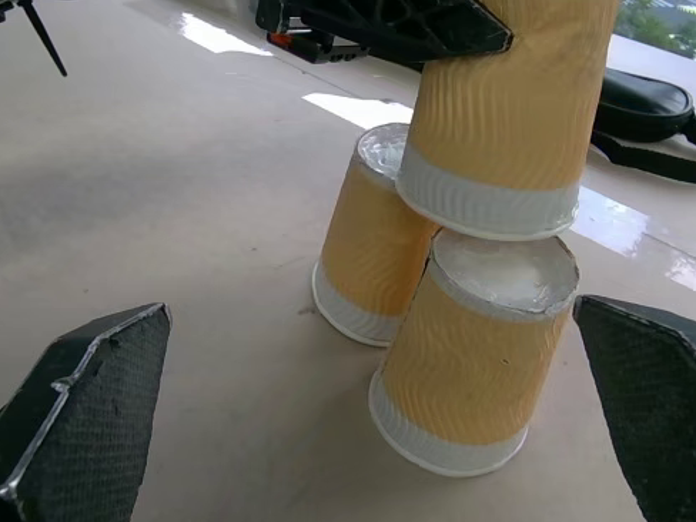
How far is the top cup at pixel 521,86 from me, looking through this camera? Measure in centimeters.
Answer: 17 centimeters.
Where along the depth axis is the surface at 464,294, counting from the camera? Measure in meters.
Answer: 0.19 meters from the camera.
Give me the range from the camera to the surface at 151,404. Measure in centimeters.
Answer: Looks like 9 centimeters.
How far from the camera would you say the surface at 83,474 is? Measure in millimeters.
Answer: 67 millimeters or so.
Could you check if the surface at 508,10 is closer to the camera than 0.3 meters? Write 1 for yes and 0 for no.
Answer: 1
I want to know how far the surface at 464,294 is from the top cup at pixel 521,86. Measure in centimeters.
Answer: My estimate is 7 centimeters.
